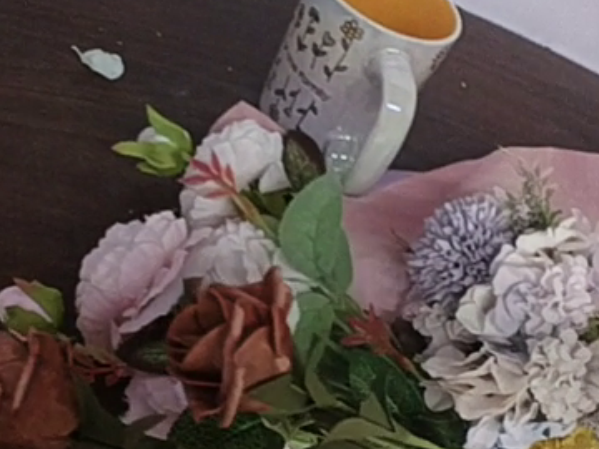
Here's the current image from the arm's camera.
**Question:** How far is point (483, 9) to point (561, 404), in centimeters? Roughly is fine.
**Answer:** 50

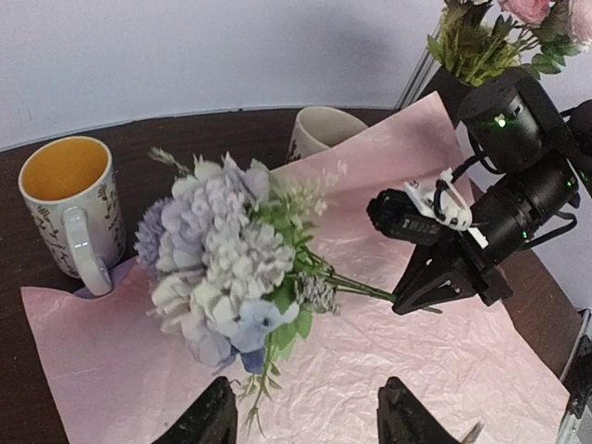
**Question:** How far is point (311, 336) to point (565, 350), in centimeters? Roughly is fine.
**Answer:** 48

